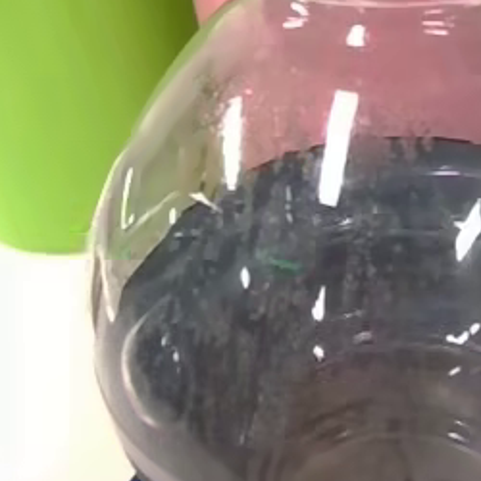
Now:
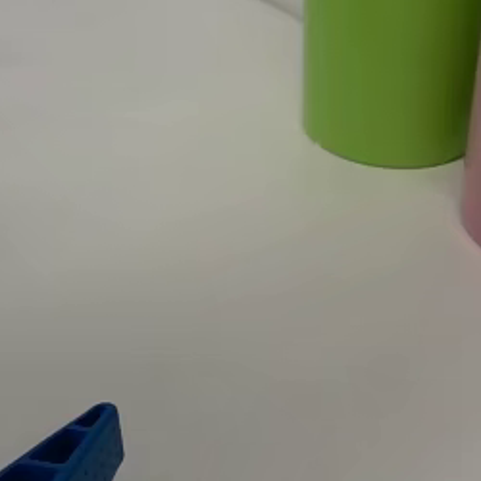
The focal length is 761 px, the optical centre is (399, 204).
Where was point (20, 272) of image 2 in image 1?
out of view
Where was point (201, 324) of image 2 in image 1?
out of view
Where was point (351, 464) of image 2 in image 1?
out of view
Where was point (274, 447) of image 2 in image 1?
out of view
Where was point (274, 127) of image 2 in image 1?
out of view
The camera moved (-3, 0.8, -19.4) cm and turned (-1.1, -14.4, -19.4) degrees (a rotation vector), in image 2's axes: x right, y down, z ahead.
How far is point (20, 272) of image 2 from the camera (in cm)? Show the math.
Match in image 1: out of view, so can't triangulate
Estimated depth ≈ 44.9 cm
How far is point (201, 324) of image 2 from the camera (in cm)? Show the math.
Match in image 1: out of view, so can't triangulate
Estimated depth ≈ 42.7 cm
